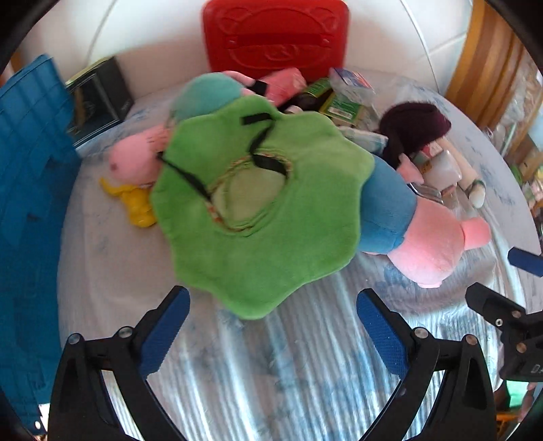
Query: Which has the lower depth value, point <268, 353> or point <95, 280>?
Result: Point <268, 353>
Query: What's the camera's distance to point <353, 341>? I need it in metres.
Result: 0.155 m
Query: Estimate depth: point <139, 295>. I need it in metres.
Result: 0.175 m
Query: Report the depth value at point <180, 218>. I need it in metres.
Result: 0.171 m
